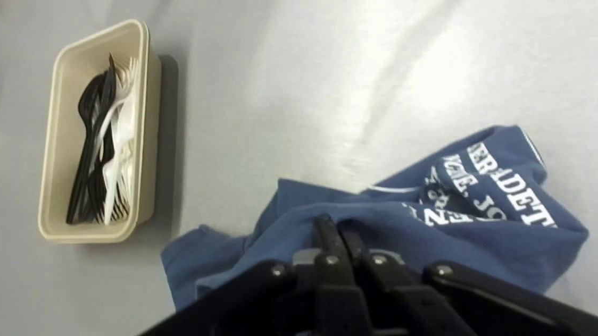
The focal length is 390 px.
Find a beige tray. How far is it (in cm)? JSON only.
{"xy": [65, 117], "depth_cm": 45.5}
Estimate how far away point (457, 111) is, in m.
0.268
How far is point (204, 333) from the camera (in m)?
0.093
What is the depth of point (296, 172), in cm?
32.6
